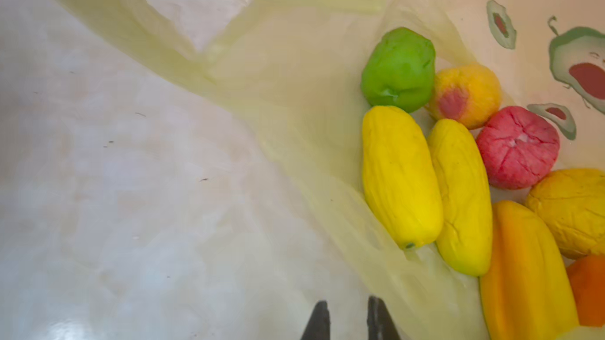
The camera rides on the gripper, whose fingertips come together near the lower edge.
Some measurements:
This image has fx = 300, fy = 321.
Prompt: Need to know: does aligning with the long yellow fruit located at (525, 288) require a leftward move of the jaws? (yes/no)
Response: no

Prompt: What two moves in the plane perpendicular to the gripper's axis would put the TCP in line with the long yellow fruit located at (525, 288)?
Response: It's 12.2 cm to the right and 8.2 cm down.

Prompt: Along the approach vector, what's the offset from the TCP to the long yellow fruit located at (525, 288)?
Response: 8.1 cm or so.

